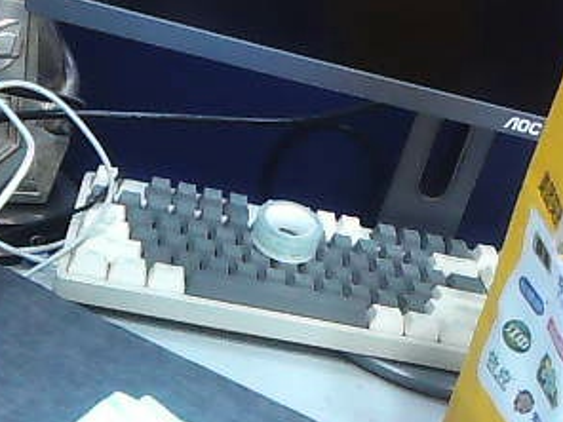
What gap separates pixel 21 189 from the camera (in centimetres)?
56.3

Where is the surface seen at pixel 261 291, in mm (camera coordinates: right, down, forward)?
(-13, 51, 544)

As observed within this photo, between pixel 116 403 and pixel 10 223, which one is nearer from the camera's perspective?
pixel 116 403

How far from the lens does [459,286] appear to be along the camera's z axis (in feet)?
1.979

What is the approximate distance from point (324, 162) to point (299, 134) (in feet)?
0.106

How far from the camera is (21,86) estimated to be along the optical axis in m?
0.492

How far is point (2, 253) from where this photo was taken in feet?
1.781

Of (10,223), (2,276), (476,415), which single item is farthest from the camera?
(10,223)

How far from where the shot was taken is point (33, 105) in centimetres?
53.2

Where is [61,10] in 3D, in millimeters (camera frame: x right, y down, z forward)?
(-125, -114, 488)

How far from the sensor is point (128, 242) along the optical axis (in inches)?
21.60

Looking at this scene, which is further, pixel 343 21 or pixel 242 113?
pixel 242 113

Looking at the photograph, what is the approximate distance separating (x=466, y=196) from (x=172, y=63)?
0.811 ft

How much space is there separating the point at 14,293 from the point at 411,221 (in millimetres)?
322

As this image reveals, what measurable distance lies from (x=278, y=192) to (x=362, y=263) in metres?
0.128

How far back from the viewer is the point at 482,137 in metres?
0.646

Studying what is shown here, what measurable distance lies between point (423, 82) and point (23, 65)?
248 millimetres

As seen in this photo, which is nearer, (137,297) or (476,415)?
(476,415)

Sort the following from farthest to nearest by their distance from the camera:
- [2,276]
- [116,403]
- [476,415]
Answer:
[2,276]
[476,415]
[116,403]

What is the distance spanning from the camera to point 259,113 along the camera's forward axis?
66.6 centimetres

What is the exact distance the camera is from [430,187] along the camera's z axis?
0.669m

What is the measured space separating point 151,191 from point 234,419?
224 mm

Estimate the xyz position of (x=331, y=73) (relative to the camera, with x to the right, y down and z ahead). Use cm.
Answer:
(3.0, -8.3, 52.1)
